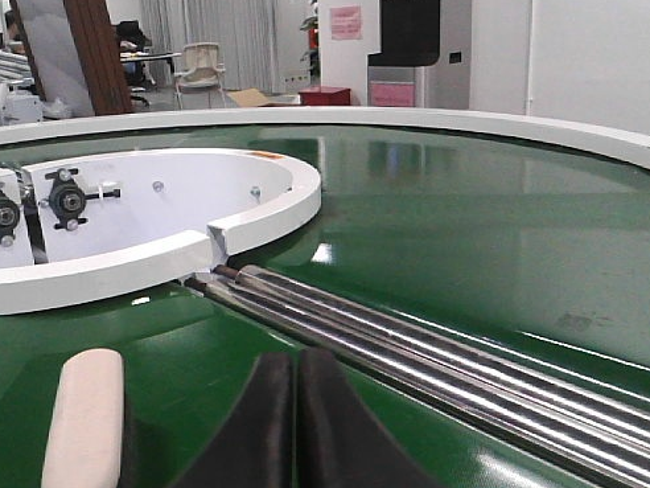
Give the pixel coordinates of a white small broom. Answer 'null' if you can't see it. null
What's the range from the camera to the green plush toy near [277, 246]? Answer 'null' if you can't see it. null
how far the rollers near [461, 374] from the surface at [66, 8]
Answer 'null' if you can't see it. 74.6 inches
